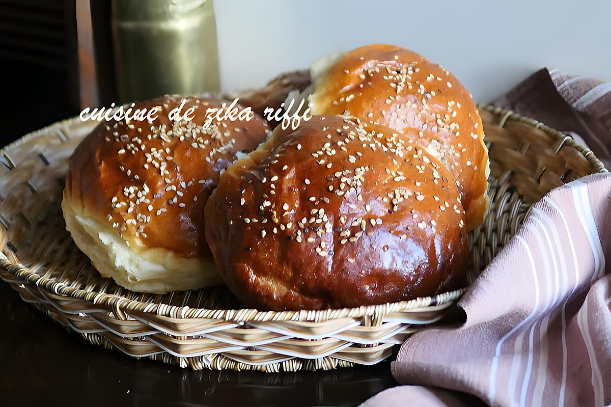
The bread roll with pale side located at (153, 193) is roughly 92 mm across.
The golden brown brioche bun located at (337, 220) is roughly 105 mm across.
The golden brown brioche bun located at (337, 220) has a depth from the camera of 336 mm.
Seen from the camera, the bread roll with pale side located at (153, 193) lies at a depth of 371 mm.
